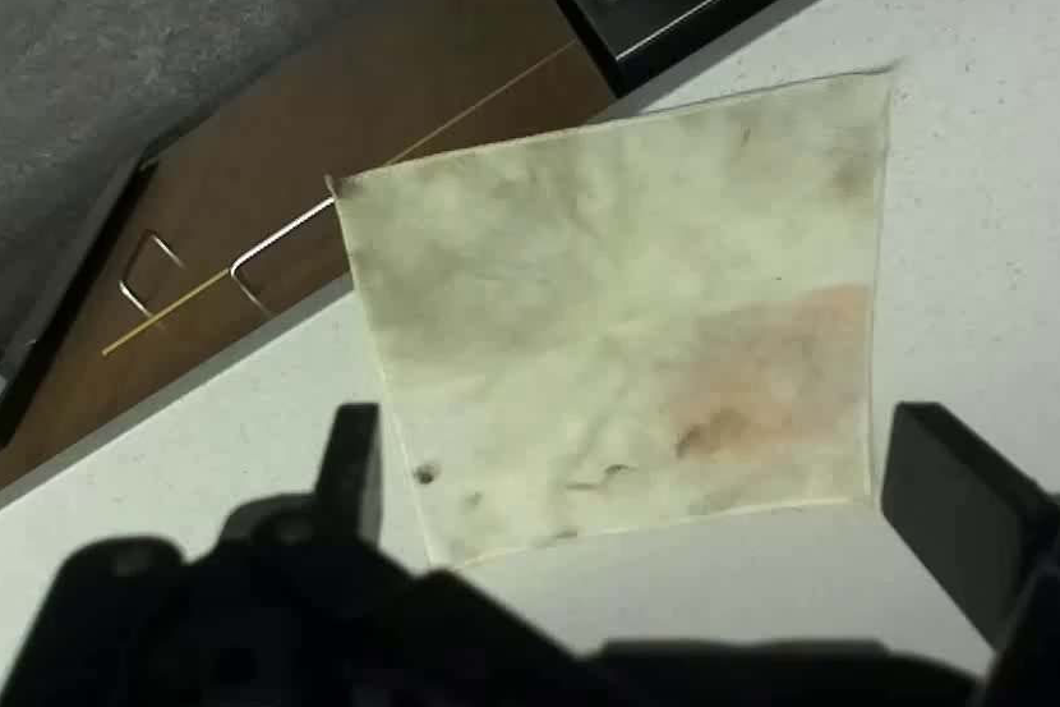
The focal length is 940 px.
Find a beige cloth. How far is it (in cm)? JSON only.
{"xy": [617, 270], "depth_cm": 52.7}
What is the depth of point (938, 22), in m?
0.463
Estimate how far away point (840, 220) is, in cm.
51.6
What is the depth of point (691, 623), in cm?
70.0
